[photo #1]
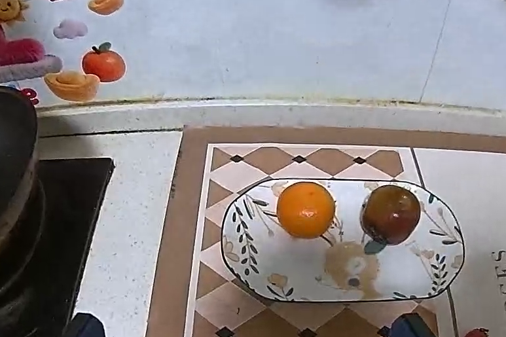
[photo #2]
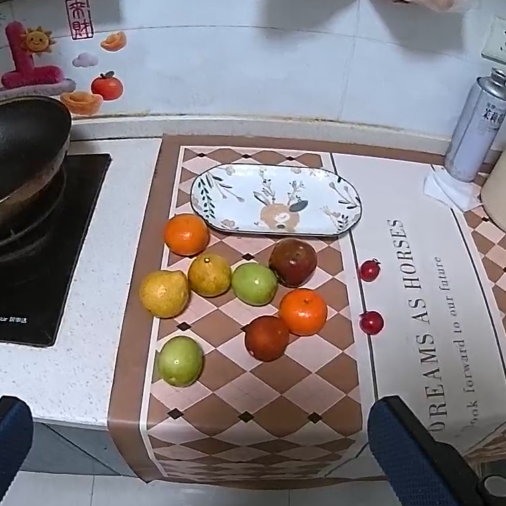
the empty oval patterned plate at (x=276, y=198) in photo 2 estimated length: 11 inches
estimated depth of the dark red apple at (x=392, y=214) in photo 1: 16 inches
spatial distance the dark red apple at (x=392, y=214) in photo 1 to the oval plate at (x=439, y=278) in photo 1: 4 inches
